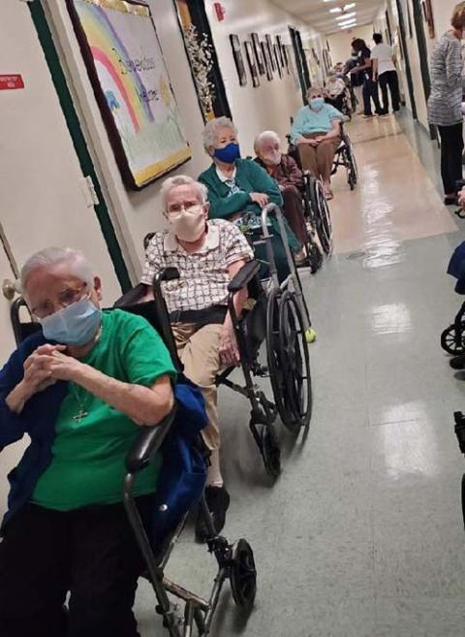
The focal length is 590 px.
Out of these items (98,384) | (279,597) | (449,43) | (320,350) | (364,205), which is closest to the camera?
(98,384)

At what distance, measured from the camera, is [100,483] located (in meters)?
1.29

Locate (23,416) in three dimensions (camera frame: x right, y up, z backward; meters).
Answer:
(-0.47, -0.22, -1.33)

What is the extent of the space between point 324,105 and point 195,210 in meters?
4.24

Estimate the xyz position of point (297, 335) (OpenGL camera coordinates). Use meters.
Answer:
(0.26, -0.07, -2.33)

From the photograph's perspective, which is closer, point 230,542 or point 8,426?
point 8,426

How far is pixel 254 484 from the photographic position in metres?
2.05

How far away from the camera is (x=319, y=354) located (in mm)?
2828

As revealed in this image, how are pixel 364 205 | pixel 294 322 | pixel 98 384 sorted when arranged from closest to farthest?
1. pixel 98 384
2. pixel 294 322
3. pixel 364 205

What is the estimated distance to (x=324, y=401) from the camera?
242 cm

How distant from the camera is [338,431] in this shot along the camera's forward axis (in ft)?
7.22

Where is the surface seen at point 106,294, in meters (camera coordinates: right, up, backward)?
(-0.56, 0.11, -2.63)

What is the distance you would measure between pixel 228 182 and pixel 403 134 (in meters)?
6.68

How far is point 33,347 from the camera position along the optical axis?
4.49 feet

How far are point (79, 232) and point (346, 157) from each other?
4406mm

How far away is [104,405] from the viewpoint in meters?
1.32

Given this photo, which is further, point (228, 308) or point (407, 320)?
point (407, 320)

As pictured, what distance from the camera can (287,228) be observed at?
3275mm

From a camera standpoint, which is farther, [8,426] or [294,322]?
[294,322]

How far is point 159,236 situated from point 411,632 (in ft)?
5.11

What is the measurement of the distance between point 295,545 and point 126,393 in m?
0.82

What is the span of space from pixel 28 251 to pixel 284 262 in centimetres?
135

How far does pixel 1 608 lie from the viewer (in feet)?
3.84
